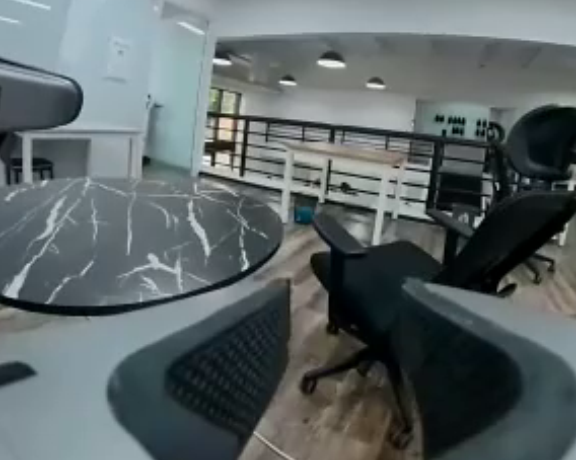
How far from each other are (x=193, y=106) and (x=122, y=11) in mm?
1611

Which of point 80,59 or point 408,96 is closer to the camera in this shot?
point 80,59

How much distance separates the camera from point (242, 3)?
3.515m

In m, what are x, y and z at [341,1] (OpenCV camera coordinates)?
(0.550, -2.653, 2.855)

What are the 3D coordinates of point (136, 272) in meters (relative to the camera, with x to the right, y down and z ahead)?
(-0.235, 0.074, 0.488)

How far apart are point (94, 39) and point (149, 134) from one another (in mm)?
2039

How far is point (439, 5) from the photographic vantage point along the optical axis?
2.350 metres

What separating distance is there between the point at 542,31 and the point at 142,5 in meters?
4.492

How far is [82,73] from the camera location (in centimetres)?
265.8

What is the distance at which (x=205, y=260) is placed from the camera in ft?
1.832

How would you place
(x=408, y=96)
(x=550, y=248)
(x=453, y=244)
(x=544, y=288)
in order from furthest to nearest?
(x=408, y=96), (x=550, y=248), (x=544, y=288), (x=453, y=244)

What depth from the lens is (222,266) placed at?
1.773 feet

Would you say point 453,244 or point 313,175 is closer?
point 453,244

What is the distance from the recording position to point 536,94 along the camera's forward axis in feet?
11.326

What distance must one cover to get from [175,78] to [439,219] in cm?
425.5

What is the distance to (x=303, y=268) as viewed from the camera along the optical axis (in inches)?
83.23

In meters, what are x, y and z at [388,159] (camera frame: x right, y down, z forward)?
(0.834, -0.570, 2.411)

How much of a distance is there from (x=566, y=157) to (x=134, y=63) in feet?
12.943

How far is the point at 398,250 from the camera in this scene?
1281mm

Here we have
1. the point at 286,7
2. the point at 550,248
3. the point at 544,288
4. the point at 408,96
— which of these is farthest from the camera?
the point at 408,96

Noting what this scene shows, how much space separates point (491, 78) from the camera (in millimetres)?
3724

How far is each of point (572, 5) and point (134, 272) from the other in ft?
12.913

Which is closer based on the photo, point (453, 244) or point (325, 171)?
point (453, 244)
